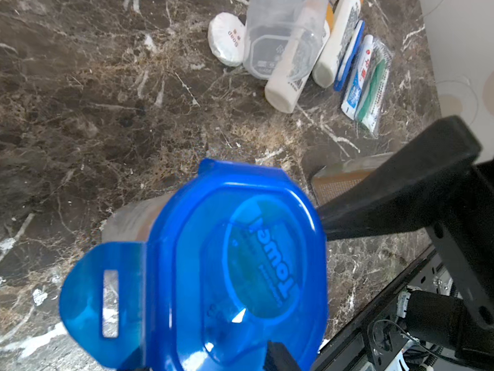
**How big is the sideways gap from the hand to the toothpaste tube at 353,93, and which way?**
right by 19.2 cm

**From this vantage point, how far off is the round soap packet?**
~26.6 cm

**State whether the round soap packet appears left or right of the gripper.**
right

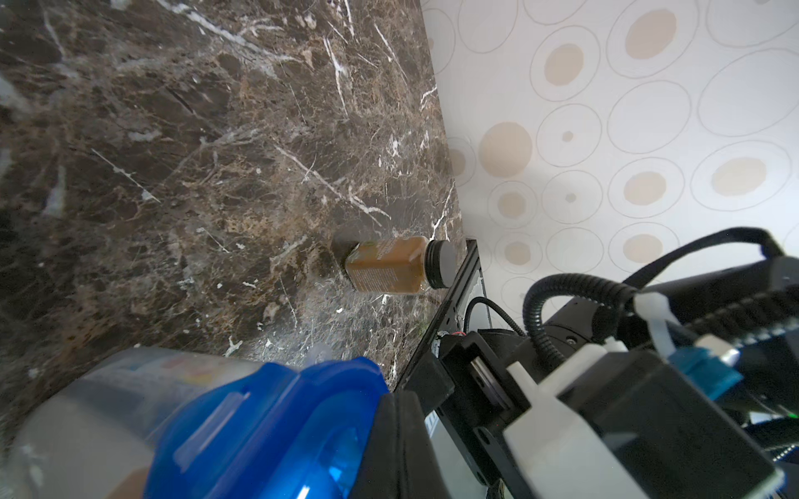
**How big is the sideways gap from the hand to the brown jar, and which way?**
right by 0.2 cm

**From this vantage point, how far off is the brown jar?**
~25.9 cm

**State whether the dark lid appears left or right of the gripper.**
right

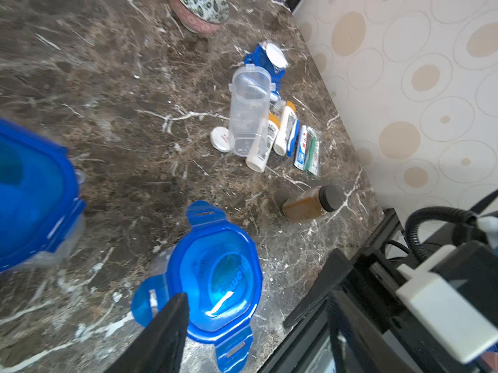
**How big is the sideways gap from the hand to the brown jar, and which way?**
right by 10.7 cm

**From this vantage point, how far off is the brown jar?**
~34.8 cm

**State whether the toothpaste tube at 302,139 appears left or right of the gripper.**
right

